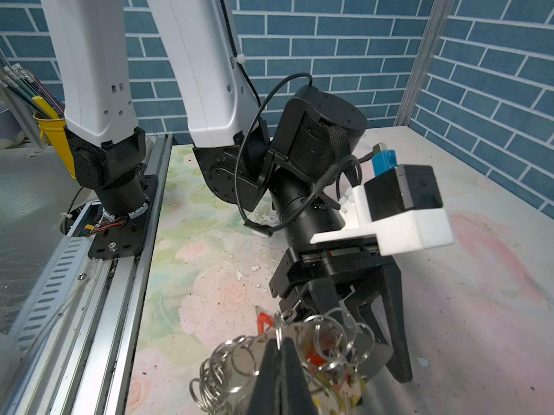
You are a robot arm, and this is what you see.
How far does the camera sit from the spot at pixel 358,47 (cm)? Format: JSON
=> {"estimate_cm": 64.5}
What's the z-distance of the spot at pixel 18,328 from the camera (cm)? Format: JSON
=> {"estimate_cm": 26.5}
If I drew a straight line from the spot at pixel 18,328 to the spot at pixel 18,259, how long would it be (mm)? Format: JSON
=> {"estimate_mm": 120}
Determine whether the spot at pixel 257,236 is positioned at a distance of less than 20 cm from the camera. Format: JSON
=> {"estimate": false}
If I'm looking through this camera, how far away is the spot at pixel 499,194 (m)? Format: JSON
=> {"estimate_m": 0.490}
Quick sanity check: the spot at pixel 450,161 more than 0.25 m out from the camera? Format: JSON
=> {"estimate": true}
